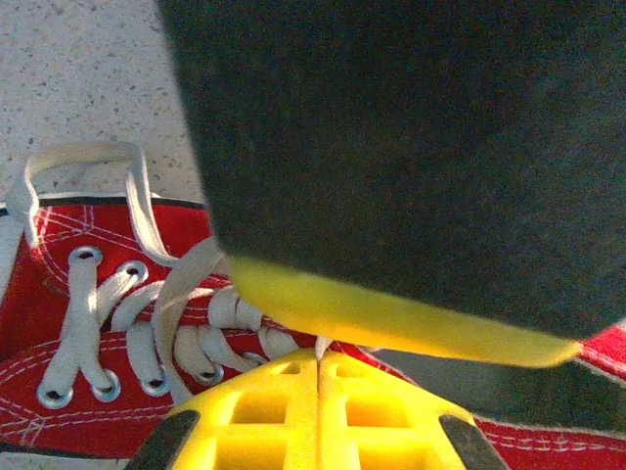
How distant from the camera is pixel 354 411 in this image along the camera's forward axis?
72mm

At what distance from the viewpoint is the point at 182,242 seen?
129 mm

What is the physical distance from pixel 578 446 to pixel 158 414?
0.360ft

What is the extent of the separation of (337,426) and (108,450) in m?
0.09

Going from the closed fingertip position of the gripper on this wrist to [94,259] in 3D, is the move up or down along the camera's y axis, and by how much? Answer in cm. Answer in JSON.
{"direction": "up", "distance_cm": 2.6}

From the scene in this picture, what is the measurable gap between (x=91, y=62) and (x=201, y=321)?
0.16 metres

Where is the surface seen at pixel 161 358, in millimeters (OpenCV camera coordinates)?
(-41, 34, 103)

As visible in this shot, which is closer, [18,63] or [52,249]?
[52,249]

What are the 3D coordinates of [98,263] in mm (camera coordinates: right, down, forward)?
(-70, 10, 123)

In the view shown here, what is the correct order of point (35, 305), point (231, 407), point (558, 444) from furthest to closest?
point (35, 305) → point (558, 444) → point (231, 407)

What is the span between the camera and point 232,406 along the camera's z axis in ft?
0.23

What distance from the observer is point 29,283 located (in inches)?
4.72

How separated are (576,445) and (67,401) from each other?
13.7cm

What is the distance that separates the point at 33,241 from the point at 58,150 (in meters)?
0.07

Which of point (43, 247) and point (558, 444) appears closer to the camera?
point (558, 444)

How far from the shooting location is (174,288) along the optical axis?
99 millimetres

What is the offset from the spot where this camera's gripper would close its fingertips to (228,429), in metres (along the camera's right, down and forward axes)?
(-0.015, -0.004, -0.034)

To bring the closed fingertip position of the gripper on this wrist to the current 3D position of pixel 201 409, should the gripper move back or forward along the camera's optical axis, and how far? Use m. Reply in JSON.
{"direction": "back", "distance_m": 0.029}

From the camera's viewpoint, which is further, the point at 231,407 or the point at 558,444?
the point at 558,444

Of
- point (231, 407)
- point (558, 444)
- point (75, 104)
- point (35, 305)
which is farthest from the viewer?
point (75, 104)

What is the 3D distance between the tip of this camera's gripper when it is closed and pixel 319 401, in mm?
26

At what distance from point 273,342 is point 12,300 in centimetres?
8.6

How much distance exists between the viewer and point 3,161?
175 mm

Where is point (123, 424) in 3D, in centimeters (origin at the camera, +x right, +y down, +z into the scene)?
(-5.5, 5.5, 11.0)

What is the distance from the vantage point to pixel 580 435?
0.303 ft

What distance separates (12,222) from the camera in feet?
0.41

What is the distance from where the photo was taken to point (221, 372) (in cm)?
10.2
